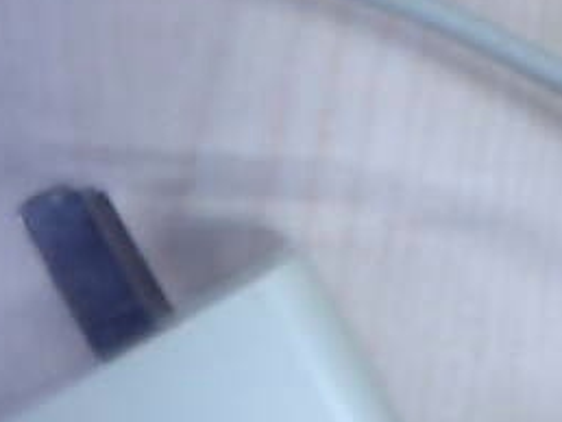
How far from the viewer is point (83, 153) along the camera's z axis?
12.3 cm

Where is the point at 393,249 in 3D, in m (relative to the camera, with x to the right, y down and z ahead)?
(0.014, 0.005, 0.123)

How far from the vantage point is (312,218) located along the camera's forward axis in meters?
0.123

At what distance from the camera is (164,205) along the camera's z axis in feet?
0.403

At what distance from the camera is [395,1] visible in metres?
0.117

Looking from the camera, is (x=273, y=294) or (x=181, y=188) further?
(x=181, y=188)

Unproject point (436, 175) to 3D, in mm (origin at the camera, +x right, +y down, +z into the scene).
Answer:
(19, -5, 123)

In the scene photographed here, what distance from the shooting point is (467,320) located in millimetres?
123

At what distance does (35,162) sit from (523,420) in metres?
0.068

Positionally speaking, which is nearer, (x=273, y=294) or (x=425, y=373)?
(x=273, y=294)

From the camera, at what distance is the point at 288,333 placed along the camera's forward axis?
0.083 meters

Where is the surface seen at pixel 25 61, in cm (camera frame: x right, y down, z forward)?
(-2.9, -1.7, 12.2)

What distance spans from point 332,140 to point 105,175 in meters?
0.027

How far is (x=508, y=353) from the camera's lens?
0.405 feet

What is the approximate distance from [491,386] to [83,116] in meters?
0.060

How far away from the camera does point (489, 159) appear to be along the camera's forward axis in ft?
0.403

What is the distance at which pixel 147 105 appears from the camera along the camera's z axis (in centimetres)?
12.3

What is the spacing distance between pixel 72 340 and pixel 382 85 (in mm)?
48

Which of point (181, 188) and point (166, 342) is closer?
point (166, 342)

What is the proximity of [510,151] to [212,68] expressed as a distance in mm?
38
